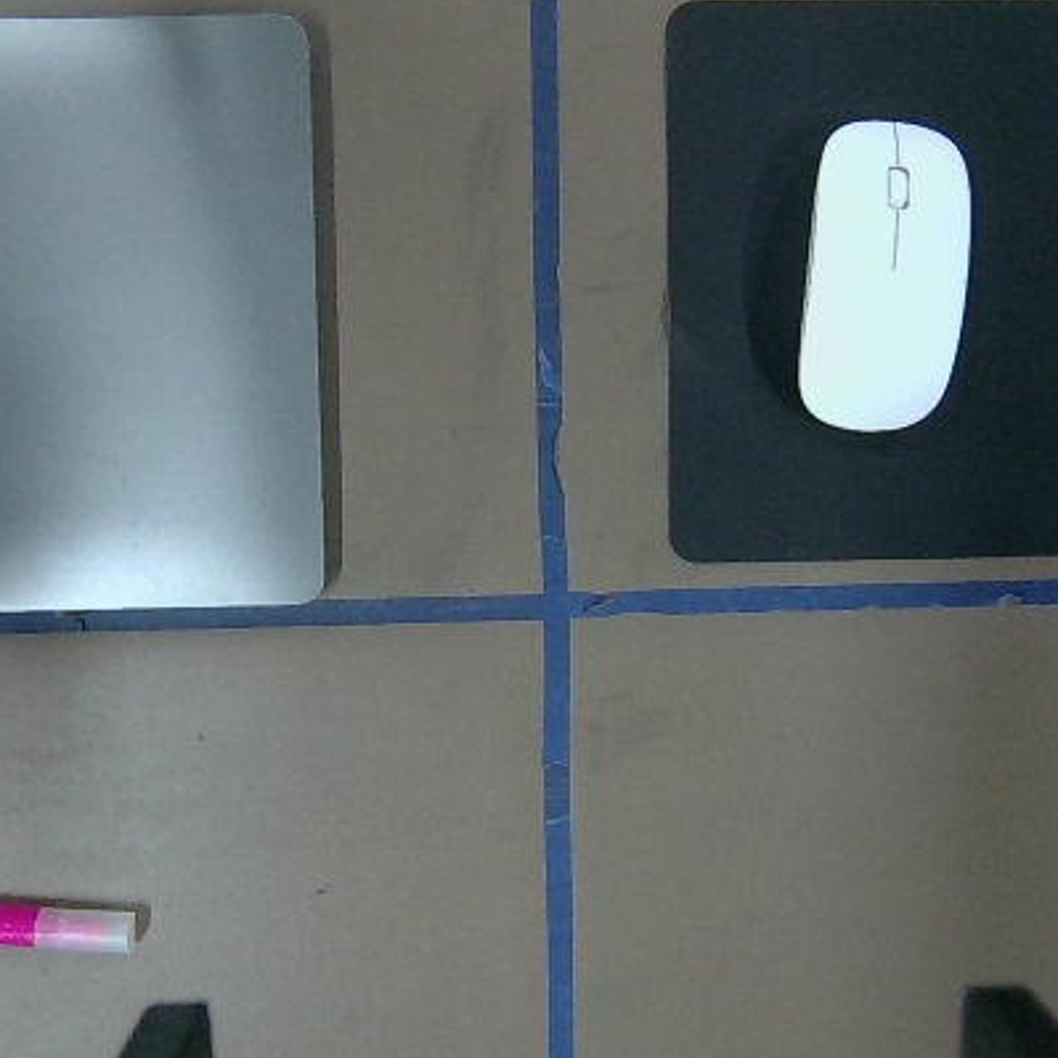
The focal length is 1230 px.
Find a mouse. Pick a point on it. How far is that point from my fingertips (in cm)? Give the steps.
Where the fingertips would meet: at (578, 1022), depth ≈ 16.0 cm
Mouse: at (892, 200), depth ≈ 44.4 cm
Forward = object depth - fingertip depth = 44.4 - 16.0 = 28.4 cm
Right of the fingertips ≈ 13.4 cm
Down from the fingertips ≈ -19.4 cm
Total distance = √(forward² + right² + down²) = √(28.4² + 13.4² + (-19.4)²) = 36.9 cm
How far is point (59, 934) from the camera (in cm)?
47.2
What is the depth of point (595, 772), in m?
0.484
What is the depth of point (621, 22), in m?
0.458
